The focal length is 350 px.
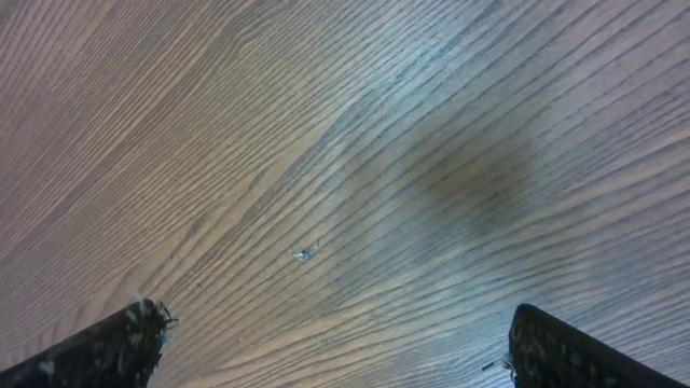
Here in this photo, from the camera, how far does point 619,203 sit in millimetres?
207

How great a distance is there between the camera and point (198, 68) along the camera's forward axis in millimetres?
268

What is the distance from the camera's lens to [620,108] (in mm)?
199

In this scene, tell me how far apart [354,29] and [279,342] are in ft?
0.818

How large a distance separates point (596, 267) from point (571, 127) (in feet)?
0.293

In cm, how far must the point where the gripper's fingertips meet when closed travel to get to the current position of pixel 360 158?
16.3

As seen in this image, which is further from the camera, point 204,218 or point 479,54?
point 204,218

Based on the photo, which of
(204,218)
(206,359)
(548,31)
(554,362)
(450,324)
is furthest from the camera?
(206,359)

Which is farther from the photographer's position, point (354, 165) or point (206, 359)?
point (206, 359)

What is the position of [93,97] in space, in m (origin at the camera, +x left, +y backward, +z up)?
(0.216, -0.301, 0.083)

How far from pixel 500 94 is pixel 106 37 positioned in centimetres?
30.9

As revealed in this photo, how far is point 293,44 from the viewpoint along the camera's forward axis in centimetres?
24.4

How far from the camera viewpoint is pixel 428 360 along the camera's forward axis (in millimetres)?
259

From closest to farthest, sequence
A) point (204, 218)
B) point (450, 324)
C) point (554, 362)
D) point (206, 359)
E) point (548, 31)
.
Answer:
point (554, 362), point (548, 31), point (450, 324), point (204, 218), point (206, 359)

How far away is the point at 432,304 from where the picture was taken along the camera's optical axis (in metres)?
0.250

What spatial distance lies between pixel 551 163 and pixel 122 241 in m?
0.355

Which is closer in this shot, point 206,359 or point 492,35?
point 492,35

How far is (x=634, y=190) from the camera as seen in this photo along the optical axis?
0.669ft

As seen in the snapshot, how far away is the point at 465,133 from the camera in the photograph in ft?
0.735

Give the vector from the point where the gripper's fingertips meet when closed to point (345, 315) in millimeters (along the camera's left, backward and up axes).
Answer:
(-3, -177, -61)

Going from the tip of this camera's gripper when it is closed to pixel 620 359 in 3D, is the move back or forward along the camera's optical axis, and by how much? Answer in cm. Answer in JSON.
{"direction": "back", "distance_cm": 3.1}

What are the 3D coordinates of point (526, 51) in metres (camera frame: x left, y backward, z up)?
(-0.110, -0.206, 0.084)

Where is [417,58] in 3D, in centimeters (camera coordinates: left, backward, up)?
(-4.9, -22.4, 8.6)

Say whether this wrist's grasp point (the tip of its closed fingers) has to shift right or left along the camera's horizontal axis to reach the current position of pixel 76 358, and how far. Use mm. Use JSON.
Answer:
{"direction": "left", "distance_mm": 49}

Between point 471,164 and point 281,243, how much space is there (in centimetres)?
15.1

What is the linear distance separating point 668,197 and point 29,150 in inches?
20.08

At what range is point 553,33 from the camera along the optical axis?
0.659 ft
